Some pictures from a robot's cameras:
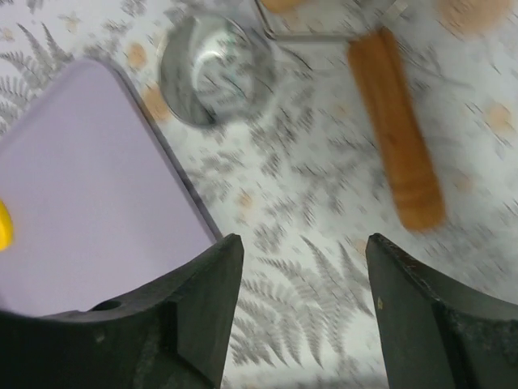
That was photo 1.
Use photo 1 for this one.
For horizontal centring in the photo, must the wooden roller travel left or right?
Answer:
left
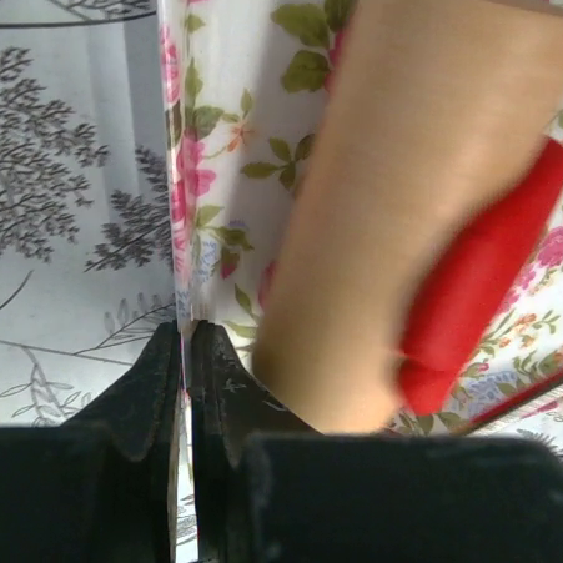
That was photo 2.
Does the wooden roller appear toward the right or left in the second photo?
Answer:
right
